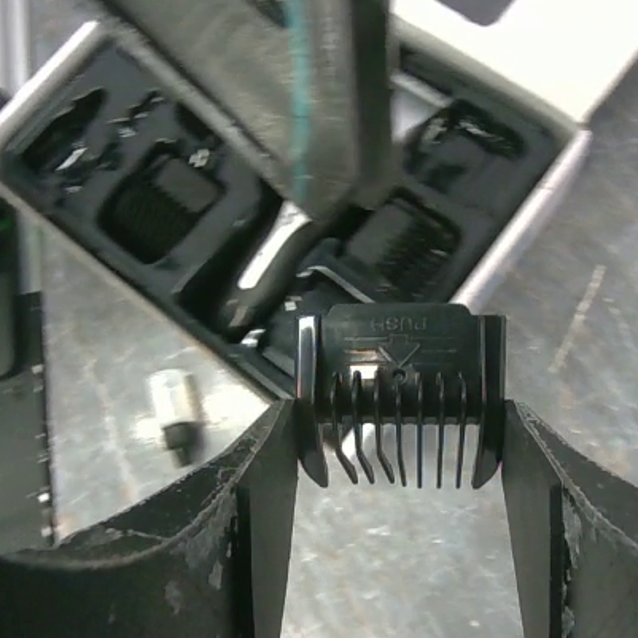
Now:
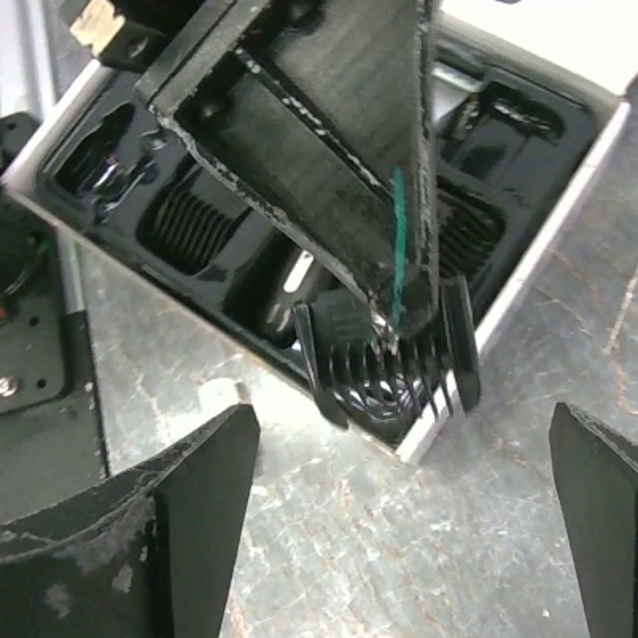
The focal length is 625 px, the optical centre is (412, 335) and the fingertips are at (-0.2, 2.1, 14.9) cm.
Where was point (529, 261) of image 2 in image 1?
[483, 276]
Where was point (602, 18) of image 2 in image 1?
[568, 47]
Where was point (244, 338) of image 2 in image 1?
[196, 330]
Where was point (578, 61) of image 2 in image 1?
[542, 86]
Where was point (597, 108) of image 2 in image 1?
[557, 133]
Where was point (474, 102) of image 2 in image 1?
[443, 118]
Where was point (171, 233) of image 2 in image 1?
[130, 221]
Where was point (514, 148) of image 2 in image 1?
[477, 165]
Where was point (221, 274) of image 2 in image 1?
[178, 266]
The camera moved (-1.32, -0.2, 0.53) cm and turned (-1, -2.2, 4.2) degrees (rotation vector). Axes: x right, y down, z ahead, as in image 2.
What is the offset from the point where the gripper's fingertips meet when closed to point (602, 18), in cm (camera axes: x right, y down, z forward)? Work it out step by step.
Same point in image 1: (568, 47)
Lens distortion: small
Without the rotation = (568, 47) rotated by (1, 2.2, -4.2) degrees = (573, 19)
Shift in x = 573 - 602 = -29 px
Pixels from centre = 573 - 412 = 161 px
Depth = (focal length * move right - pixels from centre * move ahead) / shift = (625 * (-1.32) - 161 * 0.53) / (-29) = (-825 - 85.33) / (-29) = -910.33 / (-29) = 31.4 cm
Right of the camera ≈ 9.7 cm
Down from the camera ≈ -16.1 cm
From the fingertips = (right, down, depth) - fingertips = (9.7, -16.1, 31.4) - (-0.2, 2.1, 14.9) = (9.9, -18.2, 16.5) cm
Between the fingers? no
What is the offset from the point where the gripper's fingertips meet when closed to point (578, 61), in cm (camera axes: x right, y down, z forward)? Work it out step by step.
Same point in image 1: (542, 86)
Lens distortion: small
Without the rotation = (542, 86) rotated by (1, 2.2, -4.2) degrees = (549, 61)
Shift in x = 549 - 578 = -29 px
Pixels from centre = 549 - 412 = 137 px
Depth = (focal length * move right - pixels from centre * move ahead) / shift = (625 * (-1.32) - 137 * 0.53) / (-29) = (-825 - 72.61) / (-29) = -897.61 / (-29) = 31.0 cm
Right of the camera ≈ 8.3 cm
Down from the camera ≈ -13.8 cm
From the fingertips = (right, down, depth) - fingertips = (8.3, -13.8, 31.0) - (-0.2, 2.1, 14.9) = (8.5, -15.9, 16.1) cm
Between the fingers? no
